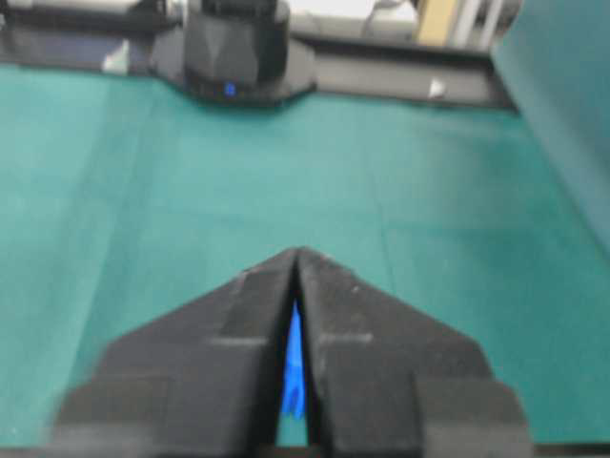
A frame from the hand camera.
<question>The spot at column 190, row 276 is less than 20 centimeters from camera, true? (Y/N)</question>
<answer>N</answer>
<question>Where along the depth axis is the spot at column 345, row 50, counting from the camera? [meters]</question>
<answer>0.794 meters</answer>
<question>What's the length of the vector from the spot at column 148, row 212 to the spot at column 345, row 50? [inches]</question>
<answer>15.8 inches</answer>
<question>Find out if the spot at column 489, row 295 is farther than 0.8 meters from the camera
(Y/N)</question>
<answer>N</answer>
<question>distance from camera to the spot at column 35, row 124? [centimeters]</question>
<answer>60.9 centimeters</answer>
